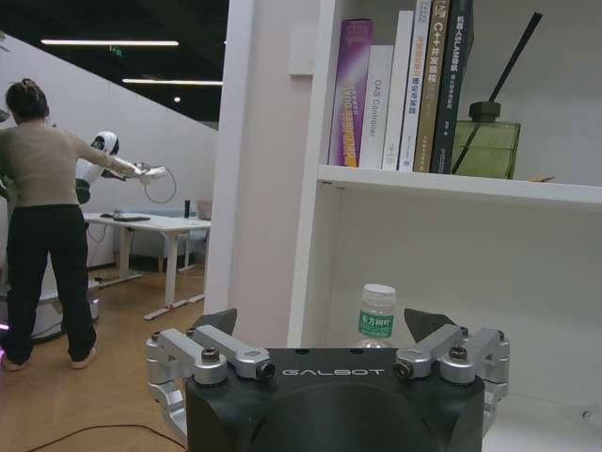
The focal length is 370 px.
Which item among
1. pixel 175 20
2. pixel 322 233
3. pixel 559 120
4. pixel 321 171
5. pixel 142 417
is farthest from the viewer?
pixel 175 20

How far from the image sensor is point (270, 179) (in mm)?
737

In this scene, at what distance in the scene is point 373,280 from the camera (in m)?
0.69

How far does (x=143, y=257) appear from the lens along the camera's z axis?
441.7cm

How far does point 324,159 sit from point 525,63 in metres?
0.40

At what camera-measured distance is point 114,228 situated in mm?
4308

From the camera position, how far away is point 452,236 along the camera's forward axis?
64.7cm

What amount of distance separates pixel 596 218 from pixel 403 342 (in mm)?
378

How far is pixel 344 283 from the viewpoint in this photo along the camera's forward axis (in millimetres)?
700

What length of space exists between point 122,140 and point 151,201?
80.6cm

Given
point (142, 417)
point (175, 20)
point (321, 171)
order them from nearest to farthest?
point (321, 171) → point (142, 417) → point (175, 20)

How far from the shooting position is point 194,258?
15.864 ft

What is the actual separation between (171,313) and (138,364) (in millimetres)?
941

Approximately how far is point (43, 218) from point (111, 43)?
5490mm

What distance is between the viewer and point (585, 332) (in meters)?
0.61

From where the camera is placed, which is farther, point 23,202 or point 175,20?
point 175,20

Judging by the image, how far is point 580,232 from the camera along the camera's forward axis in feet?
1.96

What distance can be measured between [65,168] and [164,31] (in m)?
4.99

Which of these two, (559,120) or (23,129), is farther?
(23,129)

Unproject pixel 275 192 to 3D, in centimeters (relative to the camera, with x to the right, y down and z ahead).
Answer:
(-5.1, -7.5, 73.6)

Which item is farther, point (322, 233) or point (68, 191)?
point (68, 191)

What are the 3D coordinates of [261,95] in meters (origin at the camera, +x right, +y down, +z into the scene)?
(-0.077, -0.267, 0.731)

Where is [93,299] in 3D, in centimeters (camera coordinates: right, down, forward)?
(-149.3, 50.4, 264.4)
